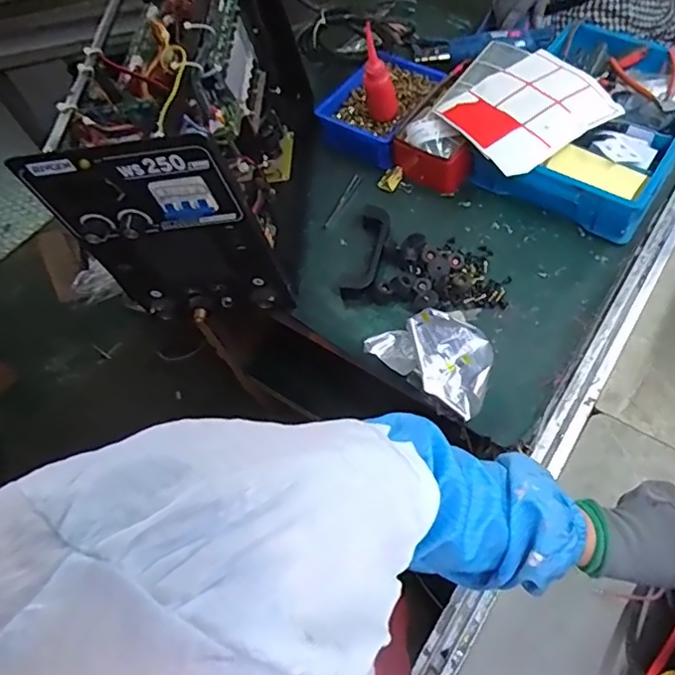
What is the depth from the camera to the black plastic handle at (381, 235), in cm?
83.2
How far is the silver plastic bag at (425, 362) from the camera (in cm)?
71.1
